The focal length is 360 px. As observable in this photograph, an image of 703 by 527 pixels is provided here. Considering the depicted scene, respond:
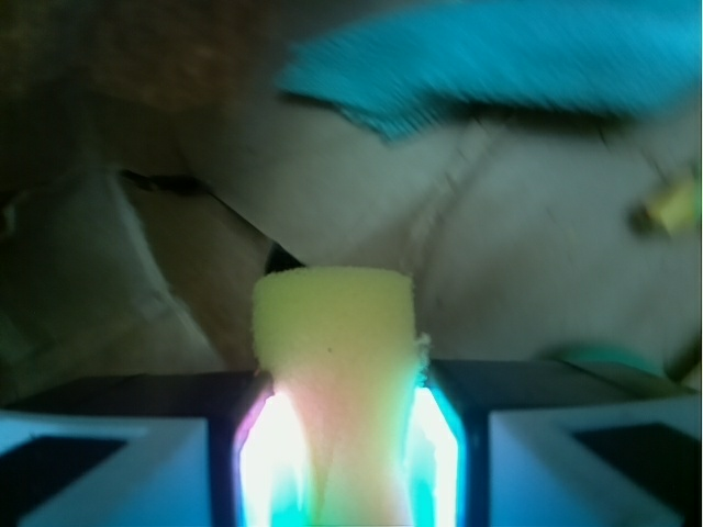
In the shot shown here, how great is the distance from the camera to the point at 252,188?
14.2 centimetres

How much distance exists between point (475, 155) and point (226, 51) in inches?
3.76

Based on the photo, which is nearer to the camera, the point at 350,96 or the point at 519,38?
the point at 519,38

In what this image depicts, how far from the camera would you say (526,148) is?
118 mm

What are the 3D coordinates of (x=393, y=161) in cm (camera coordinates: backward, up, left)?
(-12.6, 3.7, -2.1)

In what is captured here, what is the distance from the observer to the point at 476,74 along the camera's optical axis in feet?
0.31

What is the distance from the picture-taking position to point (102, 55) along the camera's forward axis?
0.315 feet

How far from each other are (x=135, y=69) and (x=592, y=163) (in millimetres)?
149

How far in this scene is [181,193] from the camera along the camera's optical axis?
5.39 inches

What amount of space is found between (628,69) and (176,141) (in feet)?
0.46

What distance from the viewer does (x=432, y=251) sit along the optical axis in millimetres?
134

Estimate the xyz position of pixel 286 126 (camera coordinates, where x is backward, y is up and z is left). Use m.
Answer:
(-0.135, 0.053, 0.018)

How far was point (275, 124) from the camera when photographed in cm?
13.6

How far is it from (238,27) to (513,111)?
0.10 meters

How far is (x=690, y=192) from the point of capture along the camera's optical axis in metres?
0.10

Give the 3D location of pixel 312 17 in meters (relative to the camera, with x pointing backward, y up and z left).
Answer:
(-0.126, 0.091, 0.008)

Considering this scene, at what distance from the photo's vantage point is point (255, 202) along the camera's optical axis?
0.465ft

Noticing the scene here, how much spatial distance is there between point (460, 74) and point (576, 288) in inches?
3.23

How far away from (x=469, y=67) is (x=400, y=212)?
0.158 ft

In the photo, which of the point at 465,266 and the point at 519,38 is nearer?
the point at 519,38
